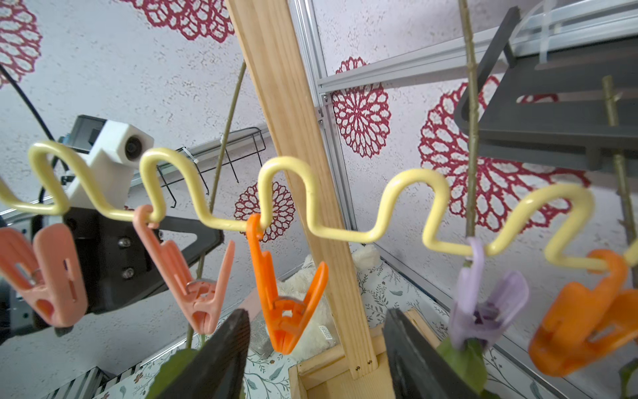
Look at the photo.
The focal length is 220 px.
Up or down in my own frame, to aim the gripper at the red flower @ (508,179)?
Down.

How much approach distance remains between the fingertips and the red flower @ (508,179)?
About 8.5 inches.

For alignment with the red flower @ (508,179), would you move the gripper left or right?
Right.

